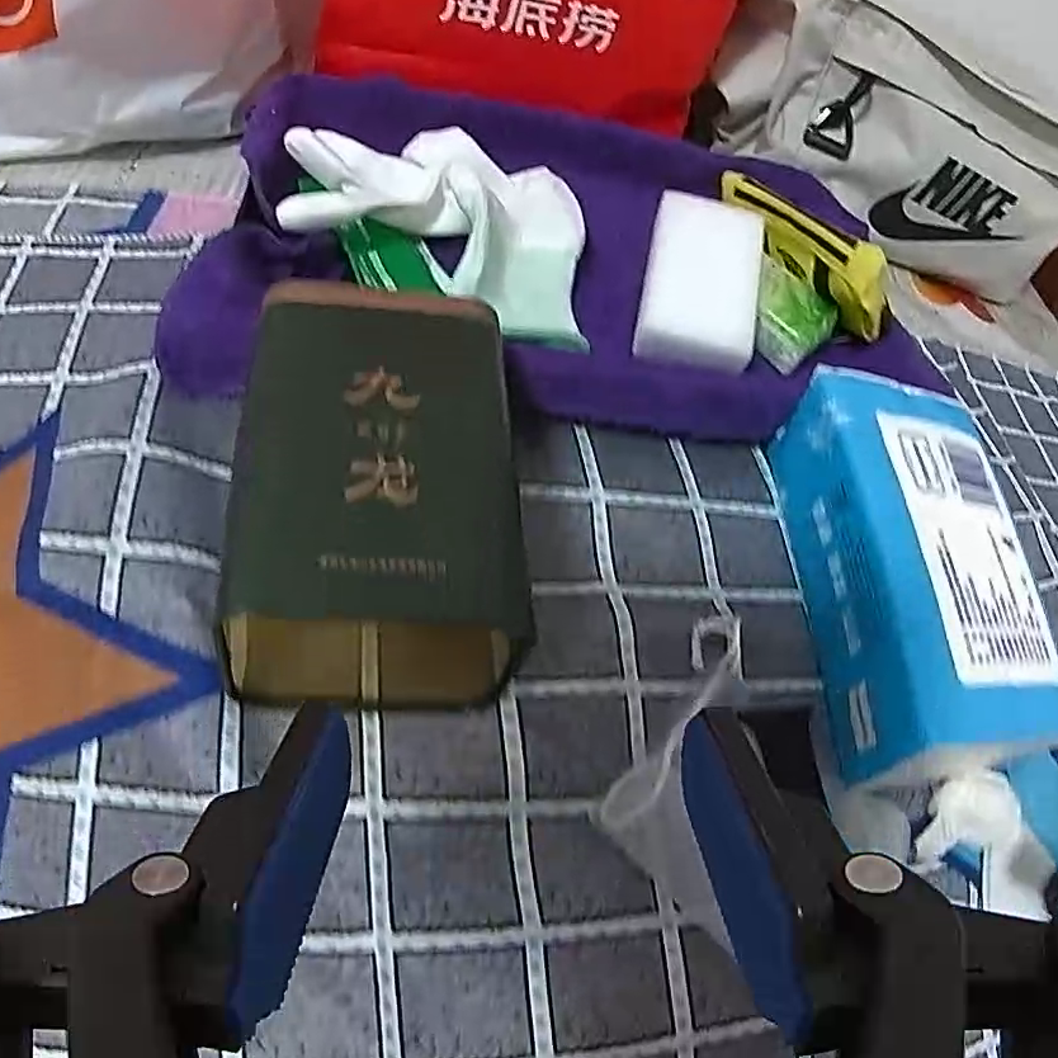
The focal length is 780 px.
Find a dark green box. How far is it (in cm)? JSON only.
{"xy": [377, 509], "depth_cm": 19.5}
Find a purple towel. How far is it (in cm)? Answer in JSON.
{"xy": [632, 179], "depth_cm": 42.8}
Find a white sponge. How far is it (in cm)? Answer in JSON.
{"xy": [700, 278], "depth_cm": 32.7}
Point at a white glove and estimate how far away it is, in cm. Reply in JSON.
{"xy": [391, 179], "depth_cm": 32.6}
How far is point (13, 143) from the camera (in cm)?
31.1
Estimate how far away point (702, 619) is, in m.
0.28
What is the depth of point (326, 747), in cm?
10.7
